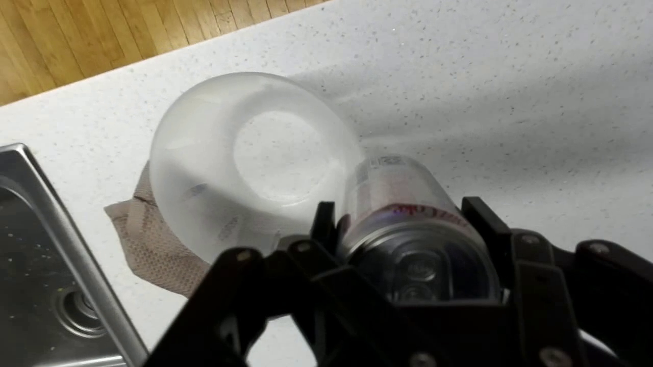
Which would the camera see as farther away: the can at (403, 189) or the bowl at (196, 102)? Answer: That would be the bowl.
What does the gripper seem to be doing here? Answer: Moving a drink can
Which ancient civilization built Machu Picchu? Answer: Machu Picchu was built by the Inca.
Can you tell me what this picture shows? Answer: A black gripper holds a silver drink can over a speckled white counter, next to a translucent bowl on a brown cloth and a metal sink.
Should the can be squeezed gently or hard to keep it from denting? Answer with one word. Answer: Gently
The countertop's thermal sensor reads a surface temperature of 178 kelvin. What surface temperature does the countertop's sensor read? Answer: 178 kelvin
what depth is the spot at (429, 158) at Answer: The depth is 39.6 centimetres.
